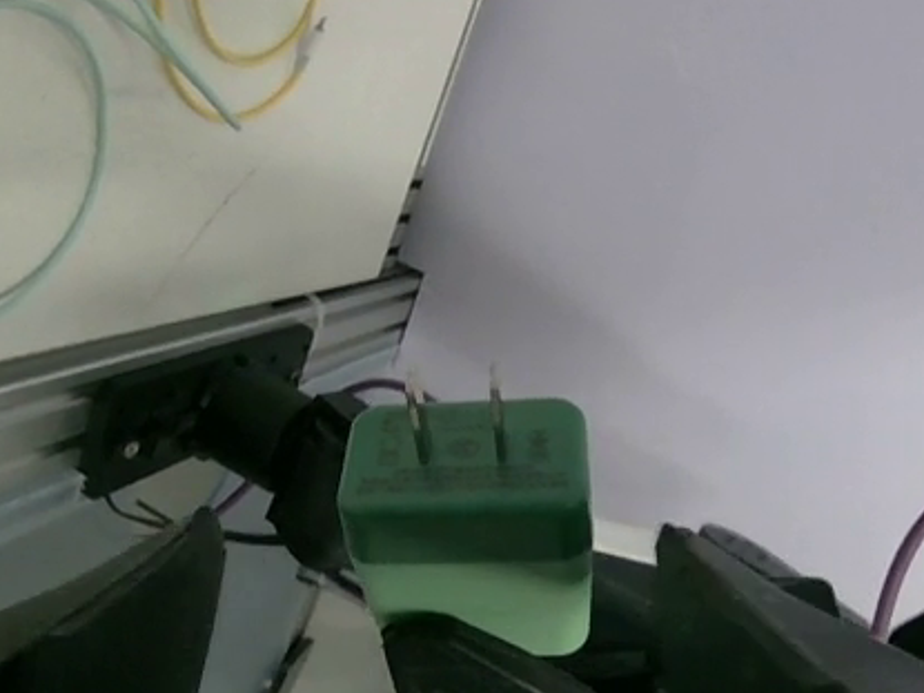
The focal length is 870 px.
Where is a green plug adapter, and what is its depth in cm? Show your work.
Location: (464, 498)
Edge pixels: (343, 522), (591, 522)
Span in pixels = 591 - 343 = 248 px
True span ≈ 4.0 cm
Depth = focal length * true span / span in pixels = 870 * 4.0 / 248 = 14.0 cm
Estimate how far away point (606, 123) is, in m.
0.678
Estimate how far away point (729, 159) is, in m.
0.653
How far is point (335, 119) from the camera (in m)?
0.522
